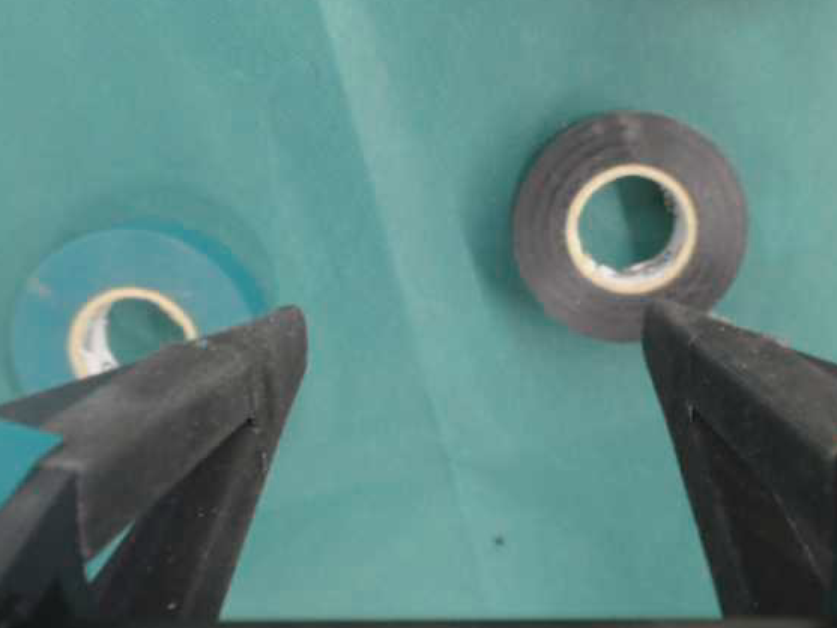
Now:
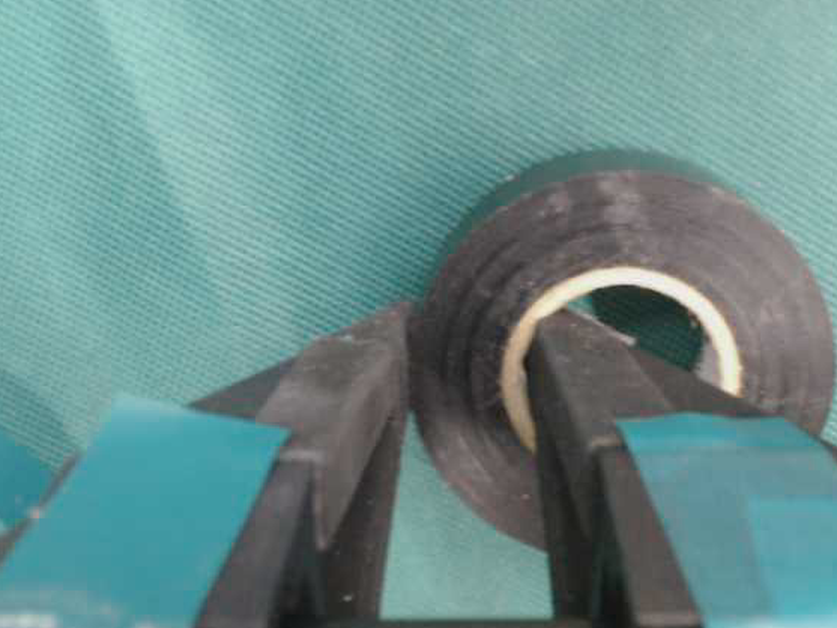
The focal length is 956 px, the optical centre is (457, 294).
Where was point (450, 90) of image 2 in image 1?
[508, 60]
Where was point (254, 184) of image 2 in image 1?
[393, 108]
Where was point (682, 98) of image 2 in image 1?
[637, 71]
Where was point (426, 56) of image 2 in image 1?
[495, 40]
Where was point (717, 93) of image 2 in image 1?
[657, 69]
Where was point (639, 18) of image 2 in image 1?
[614, 25]
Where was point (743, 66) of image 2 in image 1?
[671, 54]
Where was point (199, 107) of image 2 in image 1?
[366, 63]
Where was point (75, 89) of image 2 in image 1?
[297, 49]
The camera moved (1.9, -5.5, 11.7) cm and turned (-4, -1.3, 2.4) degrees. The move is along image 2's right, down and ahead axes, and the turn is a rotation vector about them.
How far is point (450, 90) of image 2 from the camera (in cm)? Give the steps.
Match in image 1: (508, 60)
Lens distortion: small
Corrected for the turn = (508, 60) rotated by (4, 1.3, -2.4) degrees = (520, -15)
Parallax in y = -15 - 90 = -105 px
Pixels from centre = -15 - 294 = -309 px
Depth = (focal length * move down - pixels from centre * move ahead) / parallax = (956 * (-5.5) - (-309) * 11.7) / (-105) = (-5258 - (-3615.3)) / (-105) = -1642.7 / (-105) = 15.6 cm
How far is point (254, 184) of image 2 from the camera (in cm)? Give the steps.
Match in image 1: (393, 108)
Lens distortion: small
Corrected for the turn = (393, 108) rotated by (4, 1.3, -2.4) degrees = (405, 40)
Parallax in x = 405 - 254 = 151 px
Pixels from centre = 405 - 457 = -52 px
Depth = (focal length * move right - pixels from centre * move ahead) / parallax = (956 * 1.9 - (-52) * 11.7) / 151 = (1816.4 - (-608.4)) / 151 = 2424.8 / 151 = 16.1 cm
